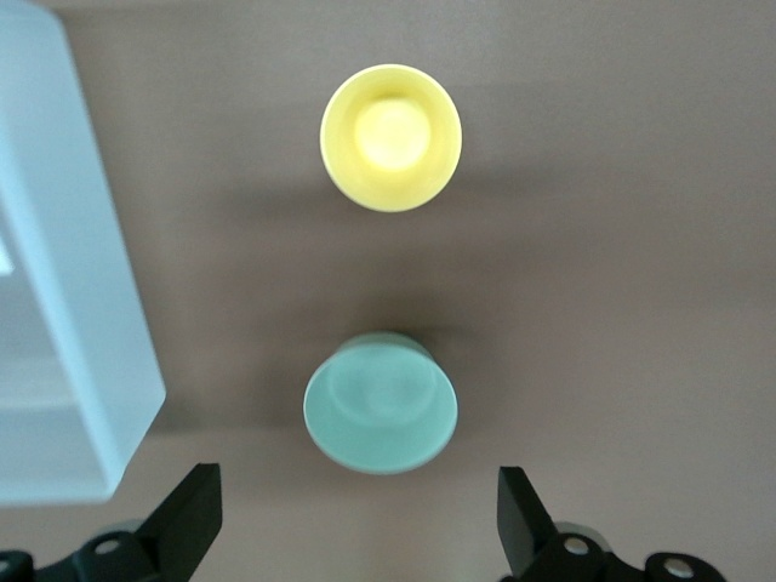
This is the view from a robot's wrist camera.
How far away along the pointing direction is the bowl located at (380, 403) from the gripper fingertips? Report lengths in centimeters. 25.1 centimeters in the pointing direction.
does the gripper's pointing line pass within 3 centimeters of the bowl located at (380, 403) No.
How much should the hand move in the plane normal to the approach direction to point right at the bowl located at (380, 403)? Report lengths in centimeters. It's 0.1 centimeters to the left and 5.5 centimeters down.
